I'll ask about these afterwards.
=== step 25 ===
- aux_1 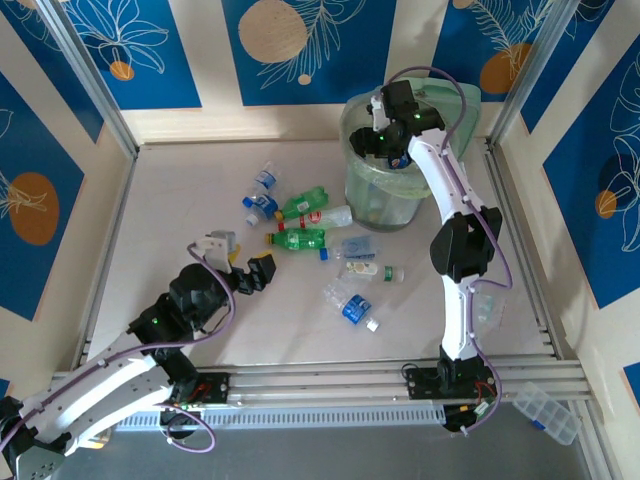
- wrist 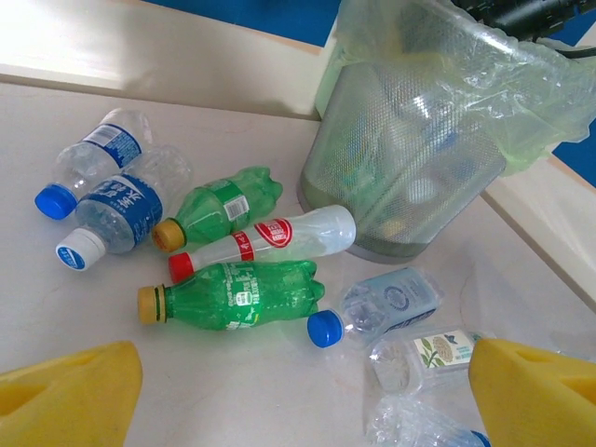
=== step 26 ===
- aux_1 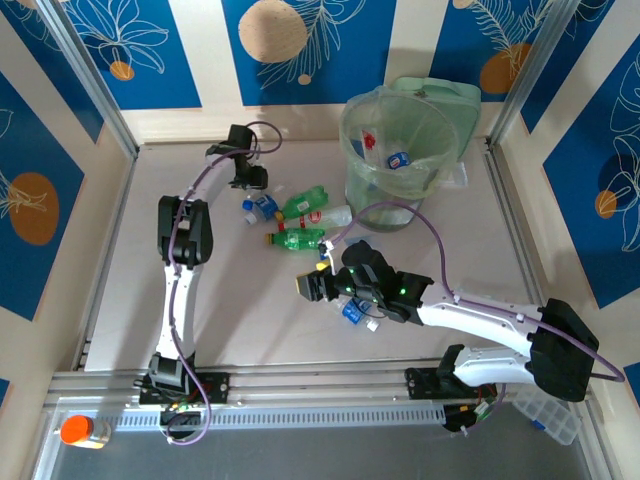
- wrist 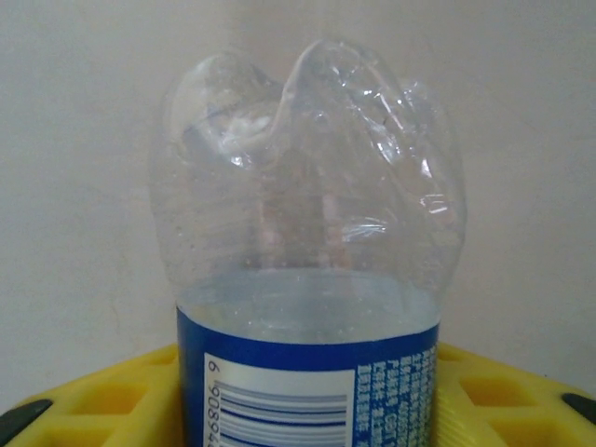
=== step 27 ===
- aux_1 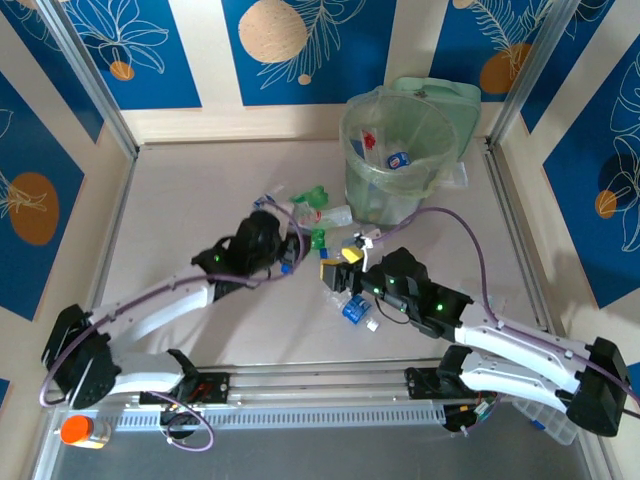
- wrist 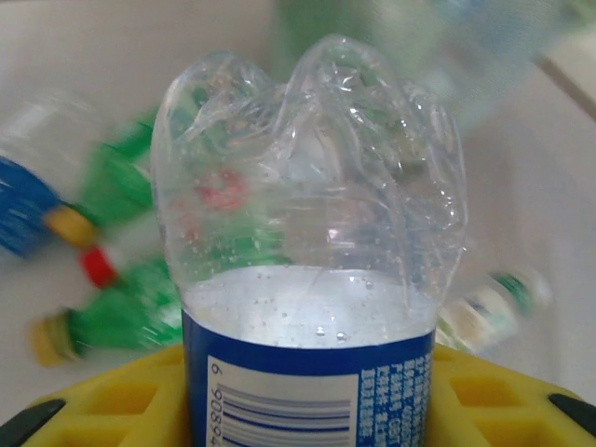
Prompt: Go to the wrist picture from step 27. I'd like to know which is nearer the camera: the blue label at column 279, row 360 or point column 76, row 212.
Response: The blue label at column 279, row 360

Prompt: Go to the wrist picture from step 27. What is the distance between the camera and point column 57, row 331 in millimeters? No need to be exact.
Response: 208 millimeters

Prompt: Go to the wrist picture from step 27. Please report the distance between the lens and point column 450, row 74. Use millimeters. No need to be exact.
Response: 246 millimeters

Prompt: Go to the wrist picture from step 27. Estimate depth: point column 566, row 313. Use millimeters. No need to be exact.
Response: 344 millimeters

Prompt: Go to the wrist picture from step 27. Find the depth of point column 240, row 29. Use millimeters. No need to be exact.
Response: 437 millimeters

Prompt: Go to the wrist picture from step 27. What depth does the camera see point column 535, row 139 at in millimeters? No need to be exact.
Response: 464 millimeters

